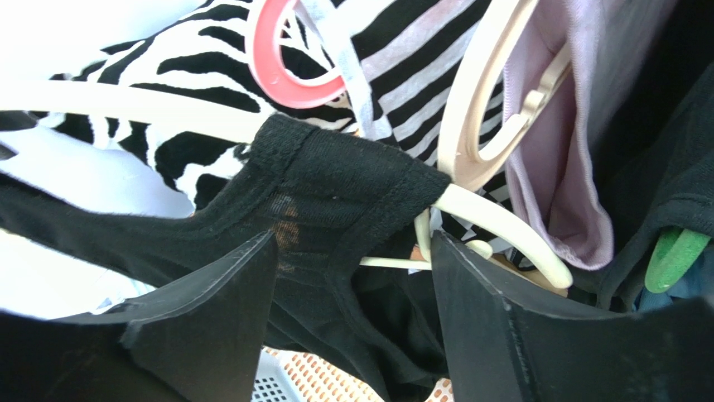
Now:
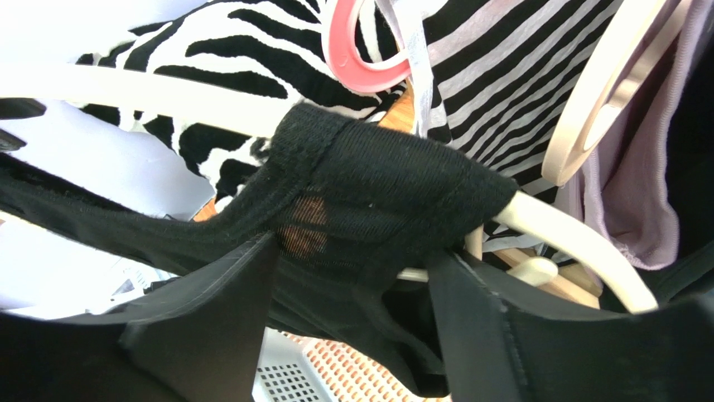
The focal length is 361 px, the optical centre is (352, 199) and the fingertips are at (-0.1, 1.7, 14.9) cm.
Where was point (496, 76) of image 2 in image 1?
[442, 87]
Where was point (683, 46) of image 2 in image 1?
[577, 58]
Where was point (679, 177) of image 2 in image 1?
[608, 181]
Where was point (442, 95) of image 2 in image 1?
[384, 107]
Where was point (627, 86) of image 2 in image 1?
[533, 96]
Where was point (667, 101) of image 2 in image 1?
[578, 110]
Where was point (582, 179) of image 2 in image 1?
[518, 184]
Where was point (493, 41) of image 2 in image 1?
[432, 54]
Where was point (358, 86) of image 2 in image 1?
[294, 102]
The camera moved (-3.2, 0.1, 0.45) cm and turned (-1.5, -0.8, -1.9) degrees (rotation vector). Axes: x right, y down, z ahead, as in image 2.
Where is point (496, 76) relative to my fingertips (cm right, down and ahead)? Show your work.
In image 1: (442, 87)
Lens distortion: small
With the camera's turn undone = (442, 87) rotated by (1.5, 0.8, 1.9) degrees = (452, 79)
Disparity in x = 452 - 496 = -44 px
Pixels from centre = 452 - 352 = 100 px
Depth = (focal length * move right - pixels from centre * move ahead) / disparity = (361 * (-3.2) - 100 * 0.45) / (-44) = (-1155.2 - 45) / (-44) = -1200.2 / (-44) = 27.3 cm
Right of the camera = (x - centre x) * depth / focal length = (496 - 352) * 27.3 / 361 = 10.9 cm
Down from the camera = (y - centre y) * depth / focal length = (76 - 199) * 27.3 / 361 = -9.3 cm
From the fingertips = (right, down, depth) - fingertips = (10.9, -9.3, 27.3) - (-0.1, 1.7, 14.9) = (11.0, -11.0, 12.4) cm
If I closed now, would that point be between the fingertips? no
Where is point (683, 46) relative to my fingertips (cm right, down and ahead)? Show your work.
In image 1: (577, 58)
Lens distortion: small
With the camera's turn undone = (577, 58) rotated by (1.5, 0.8, 1.9) degrees = (591, 53)
Disparity in x = 591 - 683 = -92 px
Pixels from centre = 591 - 352 = 239 px
Depth = (focal length * move right - pixels from centre * move ahead) / disparity = (361 * (-3.2) - 239 * 0.45) / (-92) = (-1155.2 - 107.55) / (-92) = -1262.75 / (-92) = 13.7 cm
Right of the camera ~ 12.7 cm
Down from the camera ~ -5.9 cm
From the fingertips = (right, down, depth) - fingertips = (12.7, -5.9, 13.7) - (-0.1, 1.7, 14.9) = (12.8, -7.6, -1.2) cm
If I closed now, would that point be between the fingertips? no
